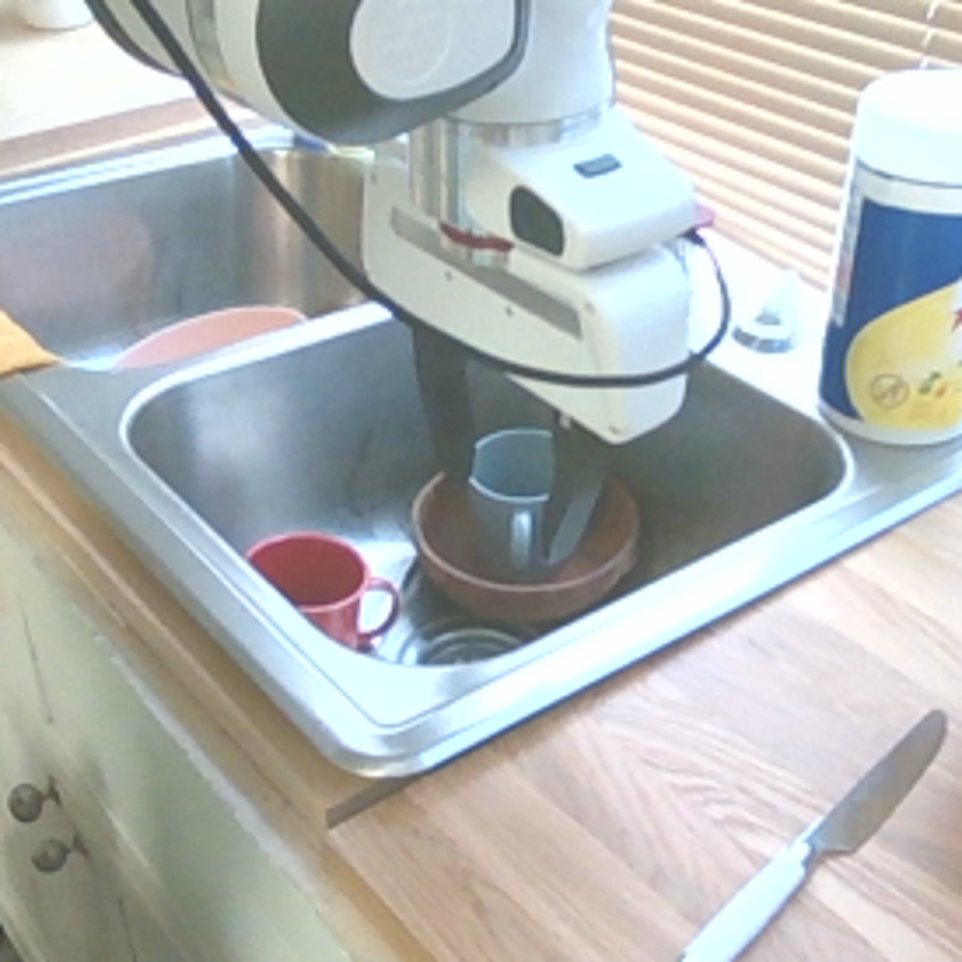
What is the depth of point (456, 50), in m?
0.48
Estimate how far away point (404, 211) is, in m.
0.66
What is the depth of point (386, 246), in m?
0.68
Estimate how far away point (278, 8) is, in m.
0.45
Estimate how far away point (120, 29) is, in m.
0.55
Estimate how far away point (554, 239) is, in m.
0.54
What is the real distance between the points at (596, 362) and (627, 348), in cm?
2.3
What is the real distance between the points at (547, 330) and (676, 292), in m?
0.06
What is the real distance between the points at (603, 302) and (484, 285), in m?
0.09
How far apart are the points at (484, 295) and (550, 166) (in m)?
0.09
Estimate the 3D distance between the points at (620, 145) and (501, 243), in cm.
6.4
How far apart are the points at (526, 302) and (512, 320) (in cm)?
1.5
